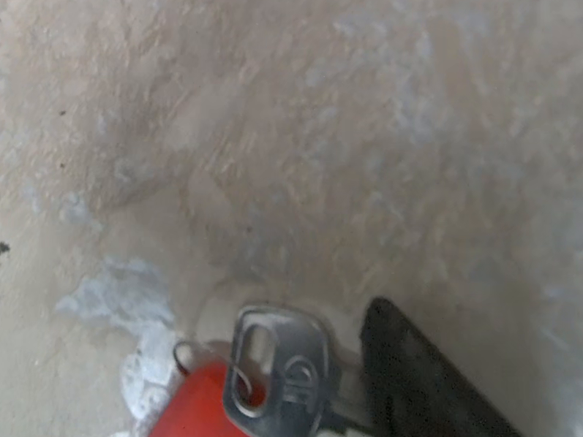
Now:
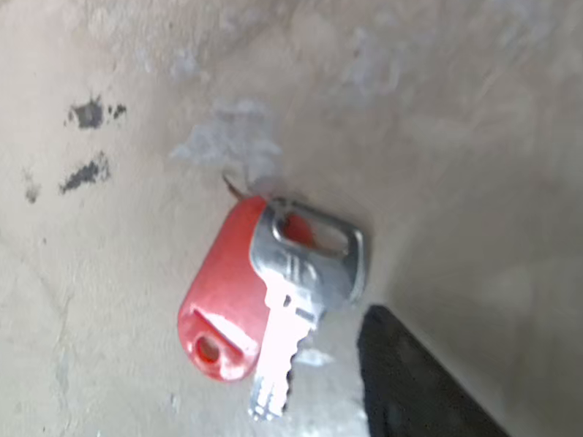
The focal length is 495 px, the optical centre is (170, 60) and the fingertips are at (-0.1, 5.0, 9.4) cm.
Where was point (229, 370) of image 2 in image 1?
out of view
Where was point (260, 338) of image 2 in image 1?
out of view
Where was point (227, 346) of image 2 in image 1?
out of view
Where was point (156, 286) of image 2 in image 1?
out of view
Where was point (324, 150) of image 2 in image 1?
[215, 323]
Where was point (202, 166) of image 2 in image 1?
[91, 322]
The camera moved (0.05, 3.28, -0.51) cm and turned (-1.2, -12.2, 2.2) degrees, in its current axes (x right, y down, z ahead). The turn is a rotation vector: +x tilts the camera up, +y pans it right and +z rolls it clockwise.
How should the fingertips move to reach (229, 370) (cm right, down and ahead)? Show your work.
Same point in image 1: out of view, so can't triangulate
Depth by eye ≈ 11.7 cm
Right of the camera ≈ 1.4 cm
Down from the camera ≈ 6.9 cm
From the fingertips = (right, down, depth) - fingertips = (1.4, 6.9, 11.7) - (-0.1, 5.0, 9.4) = (1.5, 1.9, 2.3) cm
Between the fingers? no
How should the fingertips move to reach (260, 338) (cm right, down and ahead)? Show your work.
Same point in image 1: out of view, so can't triangulate
Depth by eye ≈ 11.1 cm
Right of the camera ≈ 2.0 cm
Down from the camera ≈ 5.8 cm
From the fingertips = (right, down, depth) - fingertips = (2.0, 5.8, 11.1) - (-0.1, 5.0, 9.4) = (2.1, 0.8, 1.7) cm
Between the fingers? maybe
